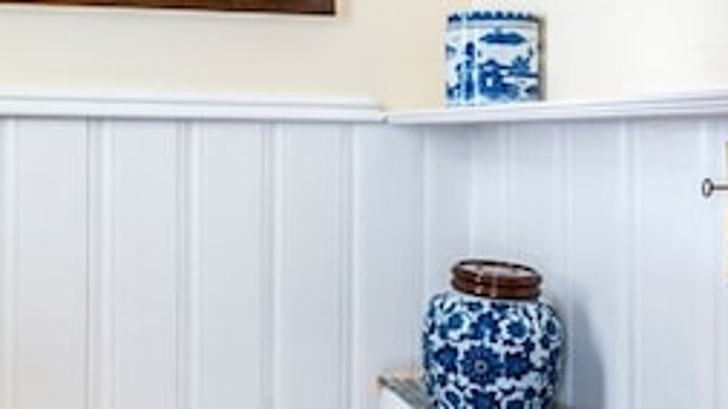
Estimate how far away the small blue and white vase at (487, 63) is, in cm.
125.3
